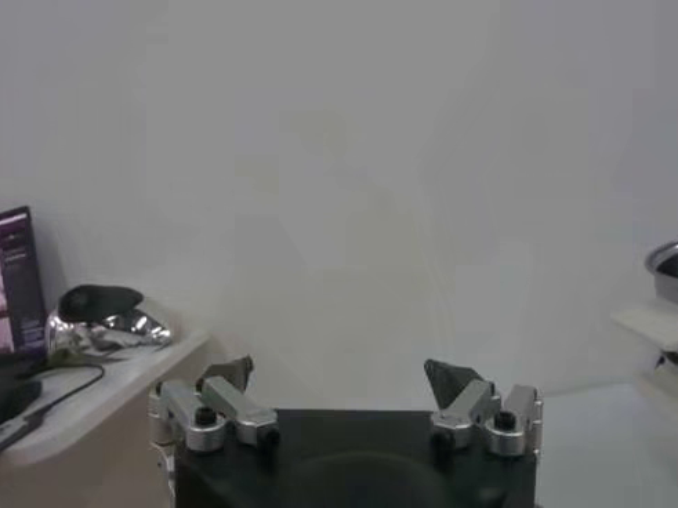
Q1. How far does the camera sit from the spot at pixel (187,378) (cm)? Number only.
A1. 73.7

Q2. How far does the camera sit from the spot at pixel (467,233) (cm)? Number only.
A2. 64.9

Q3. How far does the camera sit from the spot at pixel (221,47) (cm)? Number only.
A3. 66.2

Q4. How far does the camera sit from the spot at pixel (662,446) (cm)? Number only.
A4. 49.0

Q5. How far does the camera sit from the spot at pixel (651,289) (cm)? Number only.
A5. 62.4

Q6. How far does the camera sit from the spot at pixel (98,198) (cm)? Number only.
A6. 71.9

